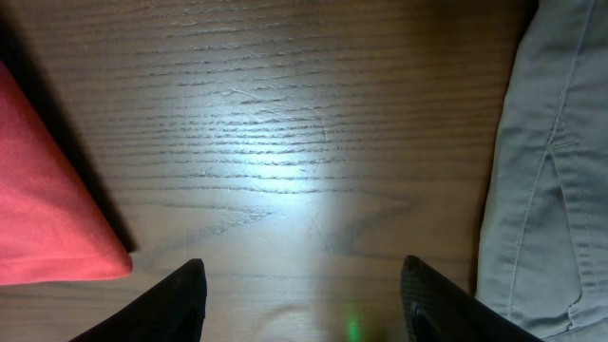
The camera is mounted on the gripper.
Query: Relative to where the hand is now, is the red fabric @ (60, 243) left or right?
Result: left
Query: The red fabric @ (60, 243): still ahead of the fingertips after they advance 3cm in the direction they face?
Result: yep
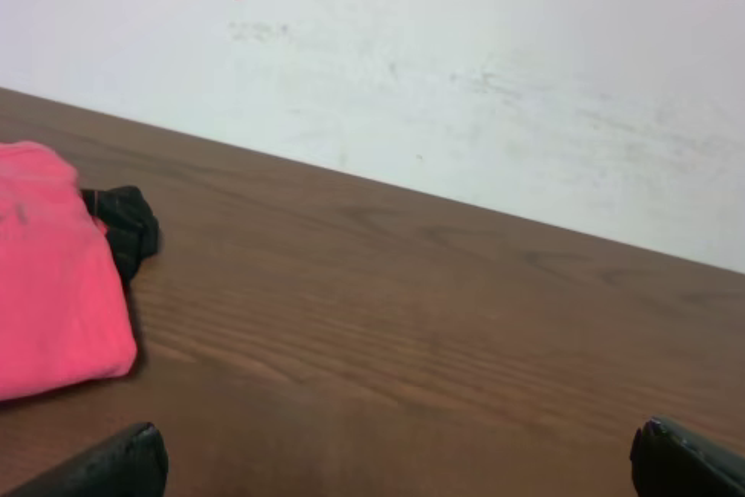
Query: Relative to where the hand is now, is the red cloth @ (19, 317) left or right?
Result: left
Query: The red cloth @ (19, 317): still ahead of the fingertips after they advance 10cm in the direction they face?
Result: yep
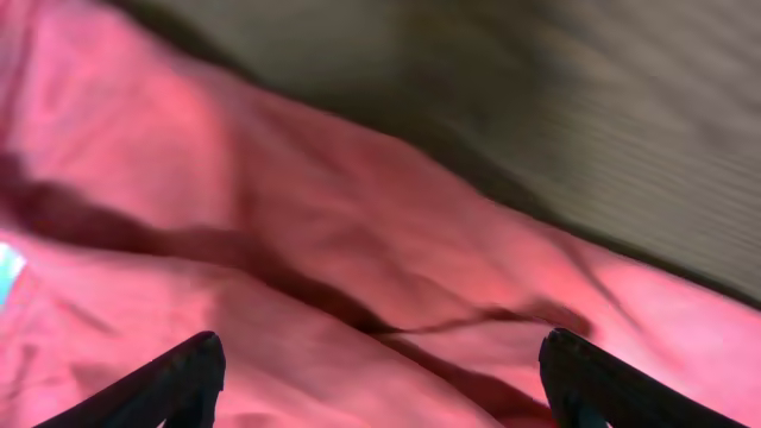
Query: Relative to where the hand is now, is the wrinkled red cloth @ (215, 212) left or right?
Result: left
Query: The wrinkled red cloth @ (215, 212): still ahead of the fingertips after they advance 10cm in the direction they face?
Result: nope
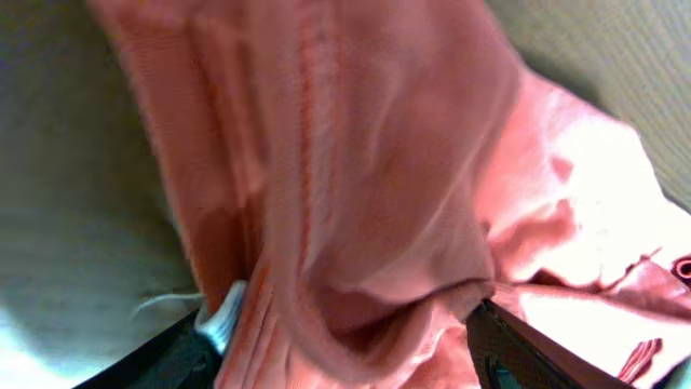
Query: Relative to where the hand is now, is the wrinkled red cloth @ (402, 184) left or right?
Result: right
